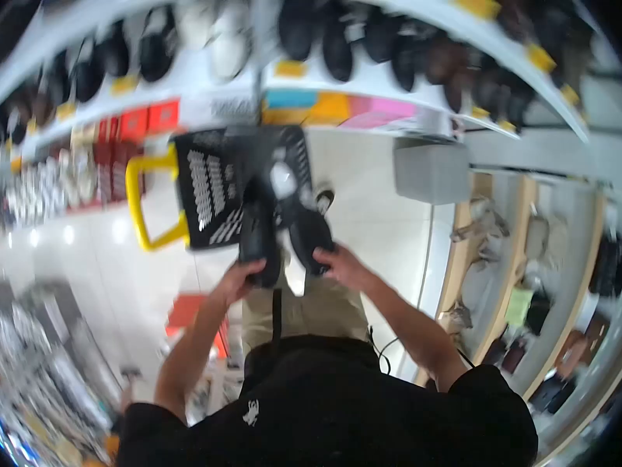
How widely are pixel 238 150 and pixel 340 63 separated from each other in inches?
29.94

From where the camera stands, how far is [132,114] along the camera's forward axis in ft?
2.437

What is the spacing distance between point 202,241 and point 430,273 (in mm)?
1475

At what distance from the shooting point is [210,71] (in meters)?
0.459

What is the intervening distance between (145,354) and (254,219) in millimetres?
1573

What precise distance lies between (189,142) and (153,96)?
0.405 metres

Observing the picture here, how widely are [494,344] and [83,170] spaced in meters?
2.254

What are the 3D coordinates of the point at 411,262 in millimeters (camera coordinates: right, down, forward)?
(726, 213, 1609)

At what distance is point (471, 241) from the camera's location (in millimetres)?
1250

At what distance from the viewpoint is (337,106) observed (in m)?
0.957

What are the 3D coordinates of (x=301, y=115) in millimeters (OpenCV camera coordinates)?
(-34, -480, 885)

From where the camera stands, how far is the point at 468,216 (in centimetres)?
121.8

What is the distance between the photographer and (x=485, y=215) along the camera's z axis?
1191mm

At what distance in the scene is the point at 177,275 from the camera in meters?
1.267

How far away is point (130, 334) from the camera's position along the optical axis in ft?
3.987

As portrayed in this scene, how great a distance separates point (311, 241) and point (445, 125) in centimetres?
109.1

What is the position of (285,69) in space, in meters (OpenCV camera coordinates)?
(-0.057, -0.402, 0.479)

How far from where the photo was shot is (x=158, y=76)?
0.408 m
